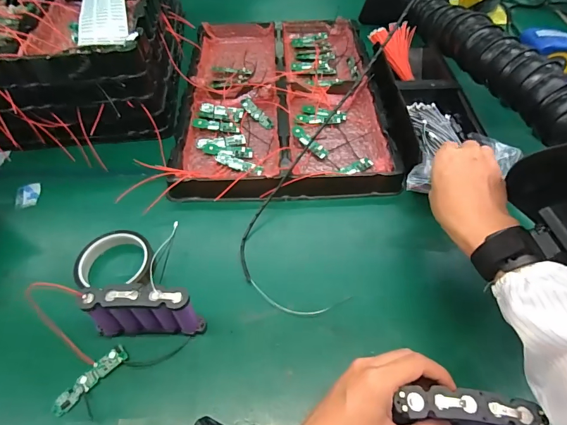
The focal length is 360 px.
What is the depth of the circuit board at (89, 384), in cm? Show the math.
Edges: (53, 411), (124, 348)
Real span ≈ 9.9 cm
Span in the image = √((124 - 53)² + (411 - 348)²) = 95 px
Distance from the camera = focal length · real span / span in the image = 360 · 9.9 / 95 = 37.5 cm
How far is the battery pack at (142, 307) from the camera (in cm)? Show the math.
Edges: (79, 307), (192, 304)
Real span ≈ 12.0 cm
Span in the image = √((192 - 79)² + (307 - 304)²) = 113 px
Distance from the camera = focal length · real span / span in the image = 360 · 12.0 / 113 = 38.2 cm
